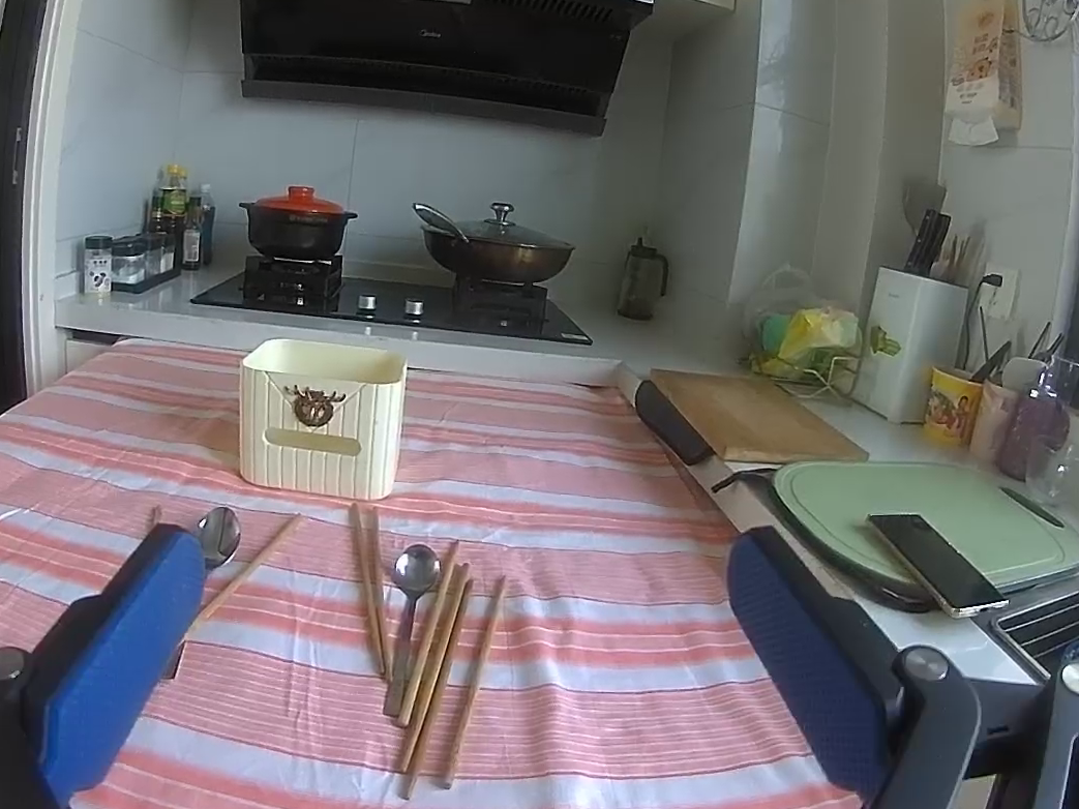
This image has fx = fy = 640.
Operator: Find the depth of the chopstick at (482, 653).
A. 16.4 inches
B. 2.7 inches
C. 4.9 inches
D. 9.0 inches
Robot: A. 16.4 inches
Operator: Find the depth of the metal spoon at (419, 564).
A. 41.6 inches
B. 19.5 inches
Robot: B. 19.5 inches
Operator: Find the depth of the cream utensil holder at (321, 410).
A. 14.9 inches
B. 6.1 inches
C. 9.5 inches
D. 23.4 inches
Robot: D. 23.4 inches
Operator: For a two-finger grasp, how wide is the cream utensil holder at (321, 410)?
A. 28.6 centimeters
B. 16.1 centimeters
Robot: B. 16.1 centimeters
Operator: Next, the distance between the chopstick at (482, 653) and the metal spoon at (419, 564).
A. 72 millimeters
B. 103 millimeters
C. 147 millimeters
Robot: B. 103 millimeters
